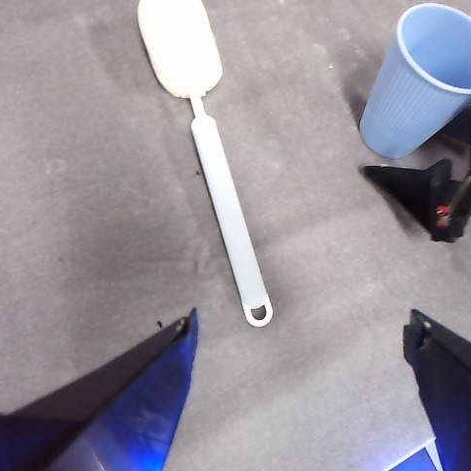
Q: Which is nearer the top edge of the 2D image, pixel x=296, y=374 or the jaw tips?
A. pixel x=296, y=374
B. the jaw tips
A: B
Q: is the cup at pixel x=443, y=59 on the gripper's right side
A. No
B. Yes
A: B
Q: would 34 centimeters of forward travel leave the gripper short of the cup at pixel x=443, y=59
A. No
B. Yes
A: A
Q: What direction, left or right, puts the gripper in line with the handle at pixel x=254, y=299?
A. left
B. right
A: A
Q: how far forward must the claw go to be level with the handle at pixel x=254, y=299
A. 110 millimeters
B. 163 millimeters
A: B
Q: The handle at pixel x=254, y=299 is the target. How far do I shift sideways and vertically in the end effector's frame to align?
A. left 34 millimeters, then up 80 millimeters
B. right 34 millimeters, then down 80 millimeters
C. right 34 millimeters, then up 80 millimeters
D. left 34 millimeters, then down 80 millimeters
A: D
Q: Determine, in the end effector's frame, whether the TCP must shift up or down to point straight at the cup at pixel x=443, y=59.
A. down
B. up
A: B
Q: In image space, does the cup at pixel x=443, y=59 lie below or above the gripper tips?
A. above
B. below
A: A
